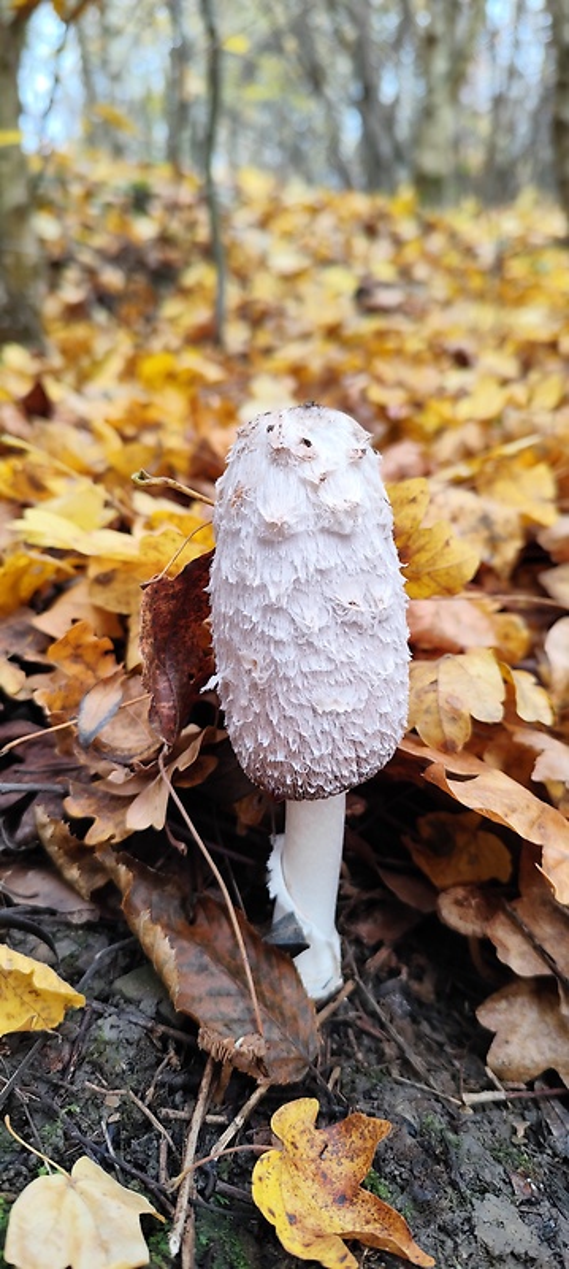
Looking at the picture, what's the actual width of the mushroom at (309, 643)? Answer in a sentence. To grasp the mushroom at (309, 643), the gripper must open about 4.9 centimeters.
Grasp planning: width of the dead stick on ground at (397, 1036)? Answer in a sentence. To grasp the dead stick on ground at (397, 1036), the gripper must open about 0.3 centimeters.
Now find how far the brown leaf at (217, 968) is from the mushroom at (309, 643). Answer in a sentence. Between the mushroom at (309, 643) and the brown leaf at (217, 968), the distance is 10.7 centimeters.
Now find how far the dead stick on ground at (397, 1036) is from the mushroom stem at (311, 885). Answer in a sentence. Between the mushroom stem at (311, 885) and the dead stick on ground at (397, 1036), the distance is 5.2 centimeters.
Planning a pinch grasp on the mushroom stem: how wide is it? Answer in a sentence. The width across the mushroom stem works out to 2.0 centimeters.
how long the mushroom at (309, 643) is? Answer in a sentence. Measured along its longest side, the mushroom at (309, 643) is about 15.1 centimeters.
